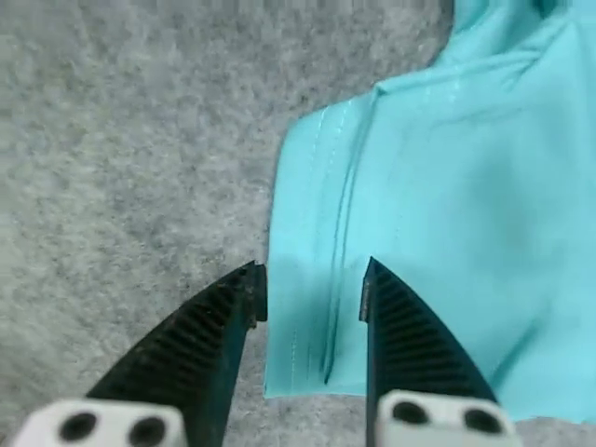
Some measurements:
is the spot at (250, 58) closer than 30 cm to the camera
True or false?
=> True
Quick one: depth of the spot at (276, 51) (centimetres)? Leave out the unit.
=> 11.5
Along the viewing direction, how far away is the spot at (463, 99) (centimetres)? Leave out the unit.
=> 11.8
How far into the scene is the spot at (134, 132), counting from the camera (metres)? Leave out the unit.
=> 0.124
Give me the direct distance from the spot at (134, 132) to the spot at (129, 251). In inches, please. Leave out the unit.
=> 1.6
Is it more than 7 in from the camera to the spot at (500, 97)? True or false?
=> False
